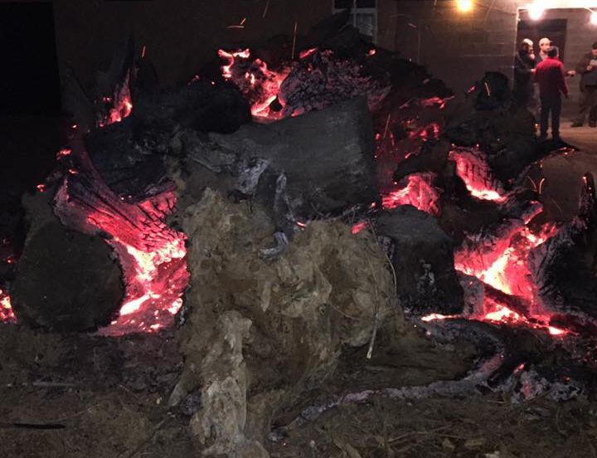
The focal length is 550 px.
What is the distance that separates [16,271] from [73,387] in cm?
114

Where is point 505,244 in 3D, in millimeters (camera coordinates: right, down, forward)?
(1653, 123, 4410)

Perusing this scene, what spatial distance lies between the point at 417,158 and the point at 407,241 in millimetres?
1176

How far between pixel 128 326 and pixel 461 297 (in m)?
2.41

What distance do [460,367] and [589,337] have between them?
44.9 inches

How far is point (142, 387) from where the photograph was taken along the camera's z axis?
10.5ft

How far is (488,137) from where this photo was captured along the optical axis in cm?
486

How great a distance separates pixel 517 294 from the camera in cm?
420

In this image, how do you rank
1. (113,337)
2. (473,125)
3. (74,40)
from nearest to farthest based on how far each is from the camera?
(113,337), (473,125), (74,40)

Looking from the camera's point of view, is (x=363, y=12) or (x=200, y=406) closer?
(x=200, y=406)

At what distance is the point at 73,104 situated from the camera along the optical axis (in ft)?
19.4

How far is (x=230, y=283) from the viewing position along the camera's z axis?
9.00 feet

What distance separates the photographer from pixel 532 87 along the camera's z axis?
37.4 feet

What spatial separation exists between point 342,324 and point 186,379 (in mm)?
840

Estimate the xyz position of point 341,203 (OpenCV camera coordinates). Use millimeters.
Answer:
(315, -187, 4078)

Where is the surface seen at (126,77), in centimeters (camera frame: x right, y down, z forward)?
(-157, -138, 503)

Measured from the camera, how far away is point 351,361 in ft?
9.91

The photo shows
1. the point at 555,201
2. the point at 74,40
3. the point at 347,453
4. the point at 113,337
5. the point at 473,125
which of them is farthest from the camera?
the point at 74,40

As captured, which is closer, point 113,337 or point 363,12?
point 113,337

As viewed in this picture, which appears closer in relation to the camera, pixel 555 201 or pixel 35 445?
pixel 35 445

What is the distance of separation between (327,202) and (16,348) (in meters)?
2.31

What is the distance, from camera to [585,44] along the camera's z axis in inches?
492

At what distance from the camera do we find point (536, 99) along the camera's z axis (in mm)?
11117
